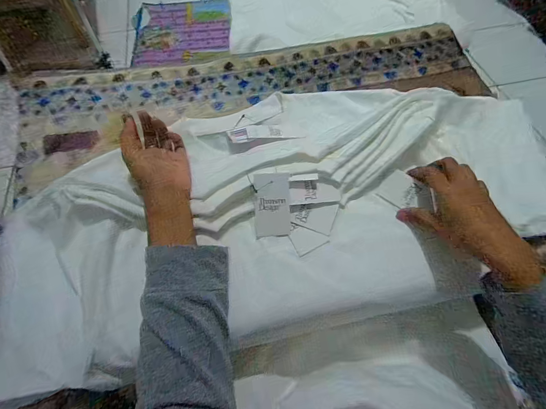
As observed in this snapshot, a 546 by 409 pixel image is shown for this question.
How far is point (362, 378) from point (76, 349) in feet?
1.206

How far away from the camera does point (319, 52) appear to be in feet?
1.675

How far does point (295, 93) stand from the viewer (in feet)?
1.544

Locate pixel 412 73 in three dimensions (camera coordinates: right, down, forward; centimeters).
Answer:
(23.3, -21.8, 49.7)

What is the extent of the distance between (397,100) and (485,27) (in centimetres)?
197.0

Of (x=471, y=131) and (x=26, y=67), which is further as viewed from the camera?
(x=26, y=67)

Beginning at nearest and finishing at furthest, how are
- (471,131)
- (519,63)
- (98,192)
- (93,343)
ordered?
(93,343) < (98,192) < (471,131) < (519,63)

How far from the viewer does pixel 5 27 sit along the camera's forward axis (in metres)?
0.942

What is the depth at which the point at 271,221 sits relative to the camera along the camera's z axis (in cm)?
38.0

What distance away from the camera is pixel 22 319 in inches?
12.76

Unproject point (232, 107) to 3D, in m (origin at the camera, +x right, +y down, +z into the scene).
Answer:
(-0.063, -0.149, 0.460)

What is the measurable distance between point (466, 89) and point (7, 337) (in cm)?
70.6

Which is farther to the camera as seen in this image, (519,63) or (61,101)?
(519,63)

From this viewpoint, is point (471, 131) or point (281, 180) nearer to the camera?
point (281, 180)

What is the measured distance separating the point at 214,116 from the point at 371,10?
0.681 meters

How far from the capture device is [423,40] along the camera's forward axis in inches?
20.40

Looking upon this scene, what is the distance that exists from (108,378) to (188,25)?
1.270 m

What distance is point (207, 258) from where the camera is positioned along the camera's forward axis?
1.139ft

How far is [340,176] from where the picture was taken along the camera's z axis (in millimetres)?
392

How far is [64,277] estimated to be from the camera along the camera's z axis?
13.63 inches

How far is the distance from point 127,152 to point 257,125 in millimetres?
175

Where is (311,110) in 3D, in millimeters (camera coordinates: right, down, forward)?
(58, -141, 448)

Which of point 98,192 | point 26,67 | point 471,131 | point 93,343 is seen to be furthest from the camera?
point 26,67
